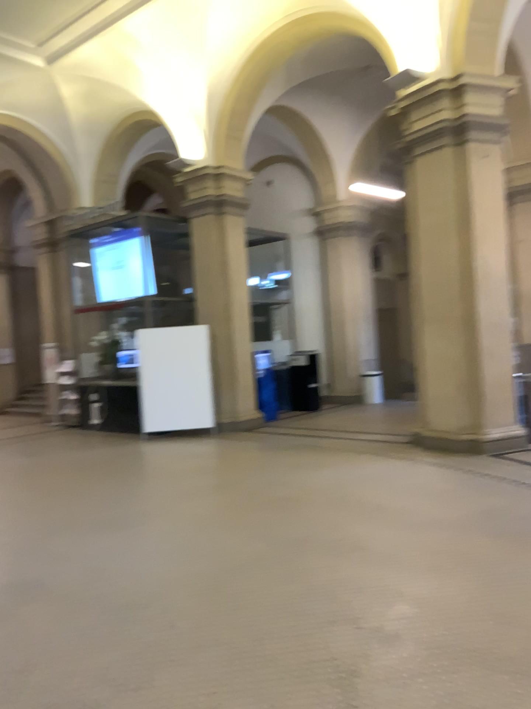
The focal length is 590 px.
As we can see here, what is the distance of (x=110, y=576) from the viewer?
161 inches

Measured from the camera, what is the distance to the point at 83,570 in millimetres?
4227

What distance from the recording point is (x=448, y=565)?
155 inches

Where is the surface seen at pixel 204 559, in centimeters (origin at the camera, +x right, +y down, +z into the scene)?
(-43, 152, 425)

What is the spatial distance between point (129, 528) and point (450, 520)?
264 centimetres

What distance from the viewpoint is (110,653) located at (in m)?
3.09

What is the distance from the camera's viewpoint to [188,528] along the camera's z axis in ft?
16.0

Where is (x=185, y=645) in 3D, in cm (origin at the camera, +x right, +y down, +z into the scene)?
(-42, 157, 312)

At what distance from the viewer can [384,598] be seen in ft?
11.5

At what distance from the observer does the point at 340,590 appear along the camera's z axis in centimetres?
365

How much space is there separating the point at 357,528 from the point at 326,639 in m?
1.63

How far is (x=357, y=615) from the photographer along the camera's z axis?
333cm

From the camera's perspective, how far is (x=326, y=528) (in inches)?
184

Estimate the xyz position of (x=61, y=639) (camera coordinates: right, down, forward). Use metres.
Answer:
(-1.12, 1.61, 3.27)
